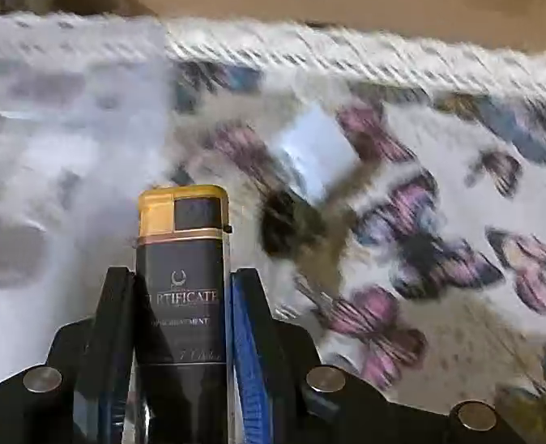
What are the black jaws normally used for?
Grasping and holding things.
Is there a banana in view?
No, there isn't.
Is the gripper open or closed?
The gripper is closed around a black and gold object.
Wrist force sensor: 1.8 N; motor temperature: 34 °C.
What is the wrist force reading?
The wrist force reading is 1.8 N.
Depth to the spot at pixel <182, 339>, please. In inches, please. Leave out the unit.
4.2
